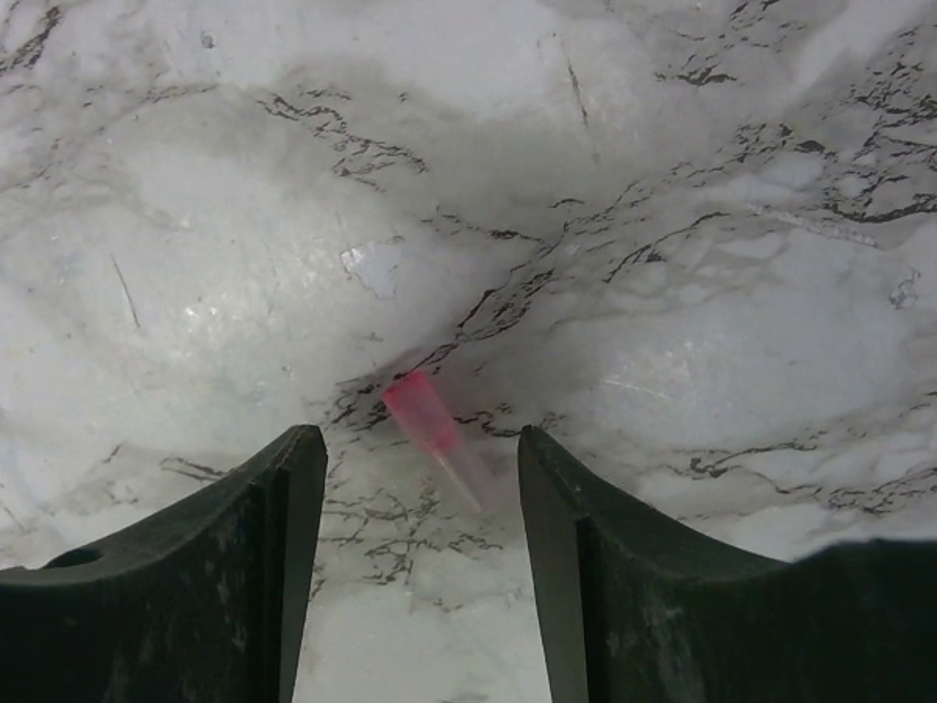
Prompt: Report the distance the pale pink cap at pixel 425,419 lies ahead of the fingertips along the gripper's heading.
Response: 0.5 inches.

